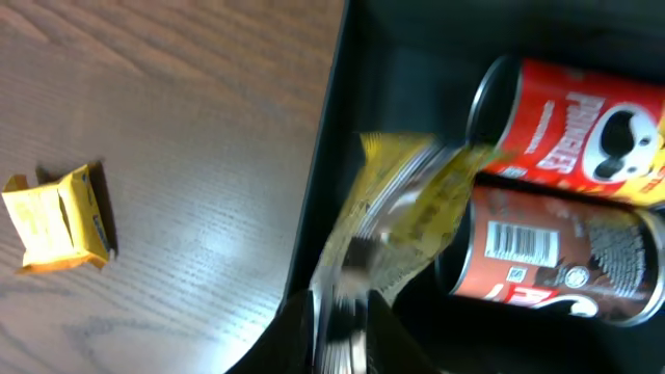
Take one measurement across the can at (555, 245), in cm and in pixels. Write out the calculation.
True size ≈ 5.9 cm
Opposite edges: (546, 308), (562, 199)
Size in pixels = √((562 - 546)² + (308 - 199)²) = 110 px
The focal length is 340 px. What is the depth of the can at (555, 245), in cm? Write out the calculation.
Depth = focal length · true size / size in pixels = 340 · 5.9 / 110 = 18.2 cm
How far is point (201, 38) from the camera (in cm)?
23.9
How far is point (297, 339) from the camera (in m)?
0.068
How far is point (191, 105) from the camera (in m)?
0.244
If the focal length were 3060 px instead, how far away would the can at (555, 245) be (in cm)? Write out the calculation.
Depth = focal length · true size / size in pixels = 3060 · 5.9 / 110 = 164.1 cm
